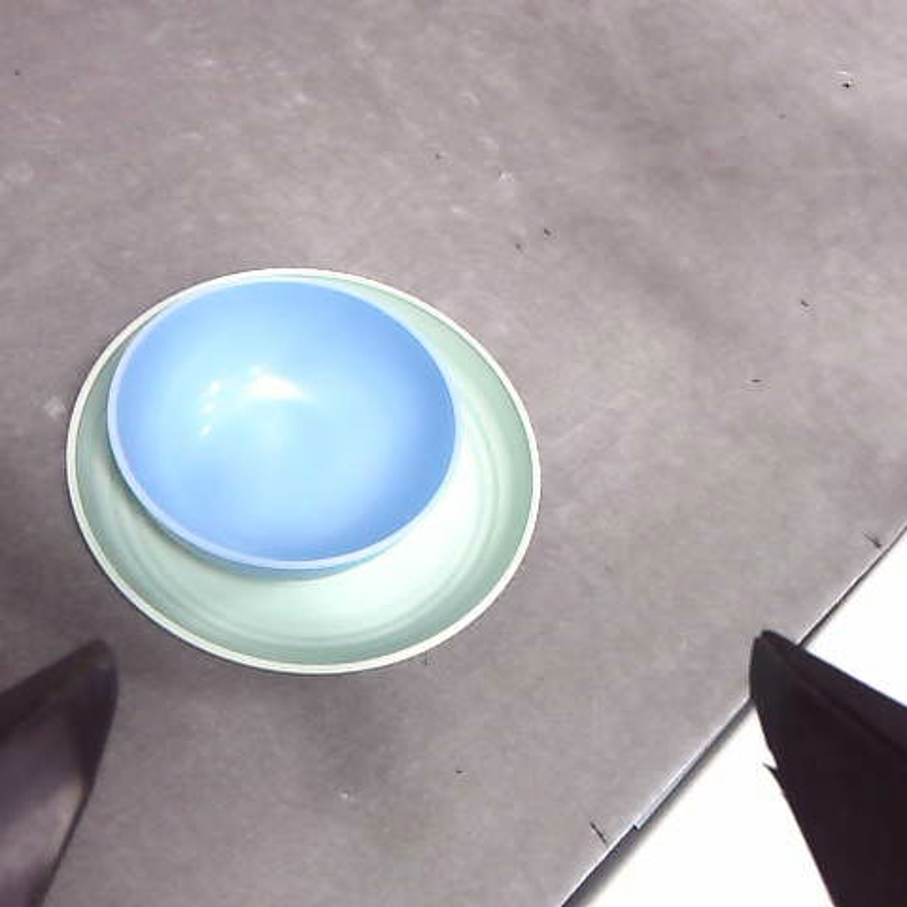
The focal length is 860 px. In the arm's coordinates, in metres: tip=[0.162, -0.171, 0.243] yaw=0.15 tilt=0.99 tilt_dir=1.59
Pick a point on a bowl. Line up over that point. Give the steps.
Bowl: pixel (282, 422)
Going straight down, the gripper lands at: (319, 903)
Error right in the picture ≈ -0.034 m
Error up in the picture ≈ 0.197 m
Picture right, in the arm's axes = (cos(yaw), sin(yaw)) = (cos(0.15), sin(0.15)) = (0.989, 0.149)
Picture up, in the arm's axes = (-sin(yaw), cos(yaw)) = (-0.149, 0.989)
Move = error right × picture right + error up × picture up = -0.034 × (0.989, 0.149) + 0.197 × (-0.149, 0.989) = (-0.063, 0.190) m
New position = tip + move = (0.162, -0.171) + (-0.063, 0.190) = (0.099, 0.019) m
Distance to move = √((-0.063)² + 0.190²) = 0.200 m
Lined up before the move (within 0.02 m)? 0.200 ≥ 0.02, so no
